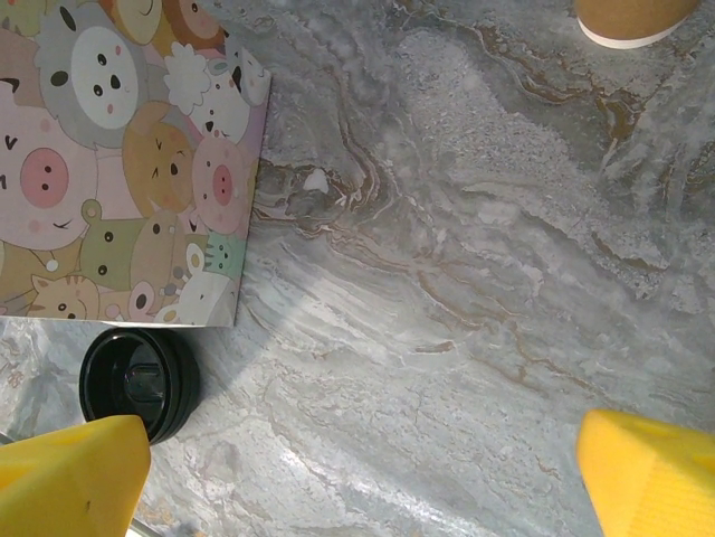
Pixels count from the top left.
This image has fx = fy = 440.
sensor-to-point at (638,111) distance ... 248 millimeters.
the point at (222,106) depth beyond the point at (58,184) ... 104 millimeters.
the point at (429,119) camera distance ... 298 millimeters.
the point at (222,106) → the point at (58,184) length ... 136 millimeters.
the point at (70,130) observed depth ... 206 millimeters.
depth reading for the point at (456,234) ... 279 millimeters.
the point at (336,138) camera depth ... 326 millimeters.
